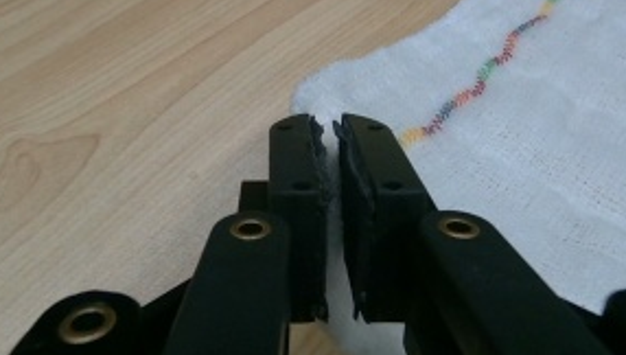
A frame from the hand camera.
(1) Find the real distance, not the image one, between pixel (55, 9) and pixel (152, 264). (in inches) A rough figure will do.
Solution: That's roughly 4 in.
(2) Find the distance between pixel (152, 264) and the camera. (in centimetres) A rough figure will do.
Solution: I'd estimate 14 cm.
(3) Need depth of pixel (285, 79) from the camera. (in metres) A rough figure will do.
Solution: I'd say 0.17 m.
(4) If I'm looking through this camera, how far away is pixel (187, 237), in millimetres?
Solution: That's 141 mm.
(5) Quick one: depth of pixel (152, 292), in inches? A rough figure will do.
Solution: Depth: 5 in.
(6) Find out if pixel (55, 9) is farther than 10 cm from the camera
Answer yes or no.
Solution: yes
